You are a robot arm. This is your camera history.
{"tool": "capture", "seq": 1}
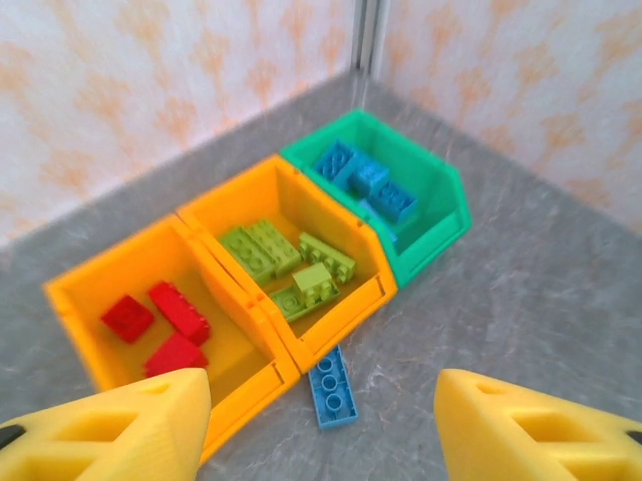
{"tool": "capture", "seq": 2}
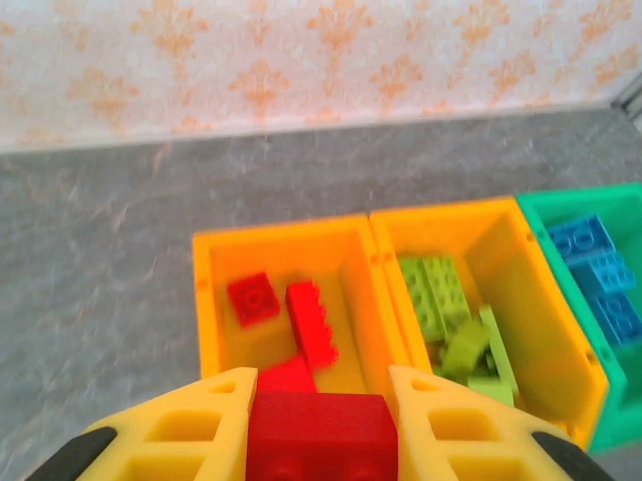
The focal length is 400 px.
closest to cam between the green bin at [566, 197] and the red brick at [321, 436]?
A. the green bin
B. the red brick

B. the red brick

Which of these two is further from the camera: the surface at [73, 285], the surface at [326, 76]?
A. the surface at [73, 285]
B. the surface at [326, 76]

B. the surface at [326, 76]

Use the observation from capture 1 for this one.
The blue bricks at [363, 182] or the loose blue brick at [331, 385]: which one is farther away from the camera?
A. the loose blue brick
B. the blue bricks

B. the blue bricks

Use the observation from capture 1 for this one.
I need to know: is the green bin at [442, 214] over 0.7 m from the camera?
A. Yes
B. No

B. No

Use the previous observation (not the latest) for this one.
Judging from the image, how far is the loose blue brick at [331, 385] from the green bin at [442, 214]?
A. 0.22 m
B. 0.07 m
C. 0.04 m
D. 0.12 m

A. 0.22 m

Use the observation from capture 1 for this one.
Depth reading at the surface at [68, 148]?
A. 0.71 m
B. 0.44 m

B. 0.44 m

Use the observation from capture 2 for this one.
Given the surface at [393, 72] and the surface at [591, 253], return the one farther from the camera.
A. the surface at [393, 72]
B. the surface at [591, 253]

A. the surface at [393, 72]

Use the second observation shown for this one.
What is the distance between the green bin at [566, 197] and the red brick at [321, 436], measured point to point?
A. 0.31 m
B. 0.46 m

A. 0.31 m

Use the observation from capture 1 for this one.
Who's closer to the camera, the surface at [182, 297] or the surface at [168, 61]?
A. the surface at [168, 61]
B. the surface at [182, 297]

B. the surface at [182, 297]

